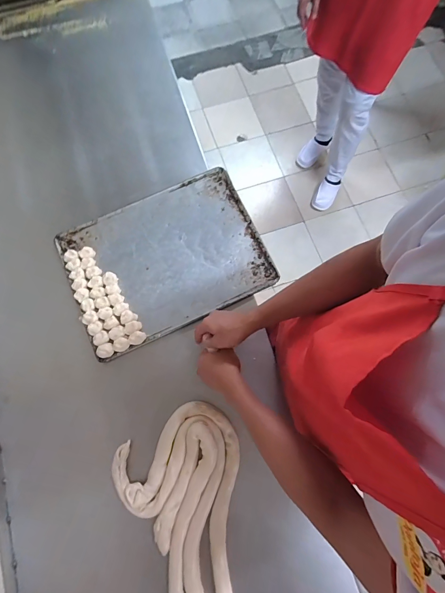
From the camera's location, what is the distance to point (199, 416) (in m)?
0.61

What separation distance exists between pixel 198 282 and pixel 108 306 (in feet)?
0.69

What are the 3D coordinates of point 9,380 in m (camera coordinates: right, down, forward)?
(-0.463, 0.184, 0.661)

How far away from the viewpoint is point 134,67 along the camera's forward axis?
2.873ft

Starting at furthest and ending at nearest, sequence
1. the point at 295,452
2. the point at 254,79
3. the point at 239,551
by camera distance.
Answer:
the point at 254,79
the point at 239,551
the point at 295,452

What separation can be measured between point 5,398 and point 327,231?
5.035 ft

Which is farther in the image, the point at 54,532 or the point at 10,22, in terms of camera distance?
the point at 10,22

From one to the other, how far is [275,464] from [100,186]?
743 millimetres

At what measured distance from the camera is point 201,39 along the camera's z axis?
200.1 cm

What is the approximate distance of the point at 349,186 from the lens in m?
1.69

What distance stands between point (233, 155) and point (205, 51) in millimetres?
829

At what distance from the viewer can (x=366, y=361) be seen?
0.24m

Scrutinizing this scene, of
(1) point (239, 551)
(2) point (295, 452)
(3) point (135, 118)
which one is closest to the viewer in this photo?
(2) point (295, 452)

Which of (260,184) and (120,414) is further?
(260,184)

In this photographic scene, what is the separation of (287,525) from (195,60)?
2.48 m

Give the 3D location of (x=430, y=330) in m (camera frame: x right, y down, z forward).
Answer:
(0.158, 0.026, 0.231)

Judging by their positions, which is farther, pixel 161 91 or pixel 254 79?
pixel 254 79

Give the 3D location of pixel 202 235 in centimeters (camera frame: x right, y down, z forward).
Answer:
(-5.0, -15.0, 74.3)

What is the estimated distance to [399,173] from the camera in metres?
1.75

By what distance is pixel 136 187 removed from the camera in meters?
0.78

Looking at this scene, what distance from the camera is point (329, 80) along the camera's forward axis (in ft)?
4.57

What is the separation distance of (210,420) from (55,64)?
1050 millimetres

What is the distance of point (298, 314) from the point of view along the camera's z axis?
1.710ft
